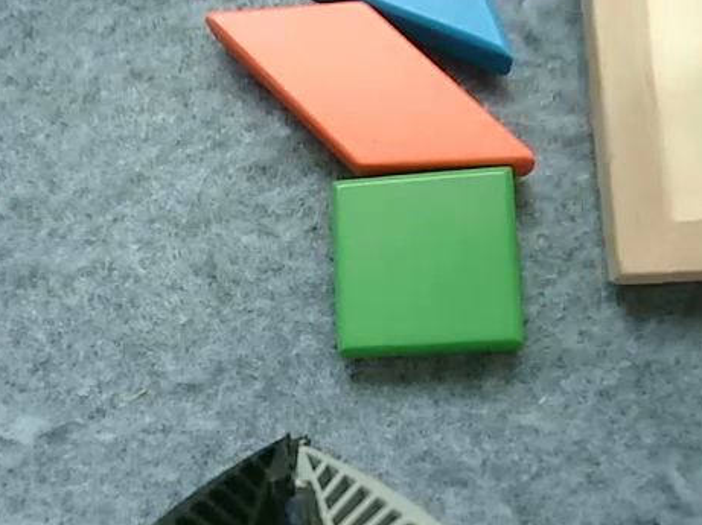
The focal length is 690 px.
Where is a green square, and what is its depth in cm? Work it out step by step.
Location: (427, 254)
Edges: (336, 267), (518, 257)
Size in the image = √((518 − 336)² + (267 − 257)²) = 182 px
True size ≈ 3.4 cm
Distance = focal length × true size / size in the image = 690 × 3.4 / 182 = 12.9 cm
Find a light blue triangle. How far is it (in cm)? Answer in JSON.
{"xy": [457, 23], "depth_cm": 13.5}
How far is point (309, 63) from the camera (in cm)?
13.9
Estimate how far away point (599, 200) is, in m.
0.137
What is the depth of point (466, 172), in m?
0.131
